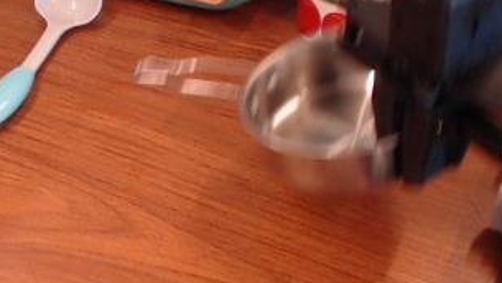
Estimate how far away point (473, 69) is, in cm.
37.6
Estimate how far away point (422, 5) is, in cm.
36.0
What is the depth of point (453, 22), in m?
0.356
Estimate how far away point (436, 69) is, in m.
0.373
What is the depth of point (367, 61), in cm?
42.2
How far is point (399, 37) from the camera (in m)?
0.382
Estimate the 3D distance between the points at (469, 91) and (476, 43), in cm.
1.9
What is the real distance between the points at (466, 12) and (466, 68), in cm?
2.7
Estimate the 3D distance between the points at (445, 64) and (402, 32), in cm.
2.1
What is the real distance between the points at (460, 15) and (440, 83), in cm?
2.9
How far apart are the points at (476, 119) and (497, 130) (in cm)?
1.0
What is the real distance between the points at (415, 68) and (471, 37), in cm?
2.3
